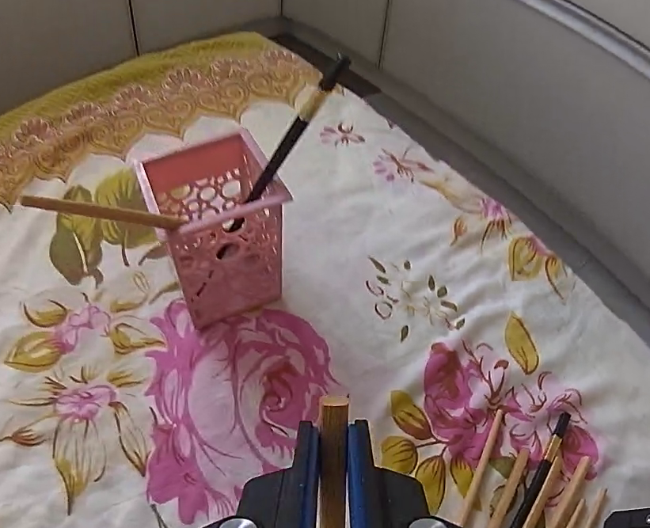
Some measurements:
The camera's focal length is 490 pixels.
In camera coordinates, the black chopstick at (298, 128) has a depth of 25.9 cm.
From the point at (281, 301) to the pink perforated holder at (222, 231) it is 9.4 cm.
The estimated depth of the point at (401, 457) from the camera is 27.9 cm.
